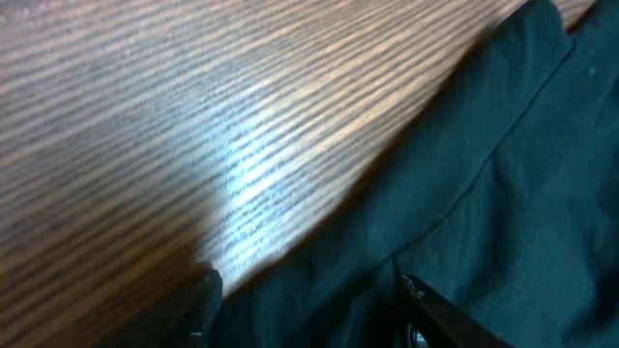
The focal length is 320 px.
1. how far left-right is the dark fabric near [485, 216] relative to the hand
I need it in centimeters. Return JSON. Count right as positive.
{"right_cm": 7.6}
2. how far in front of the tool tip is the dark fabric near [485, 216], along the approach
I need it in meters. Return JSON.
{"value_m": 0.043}
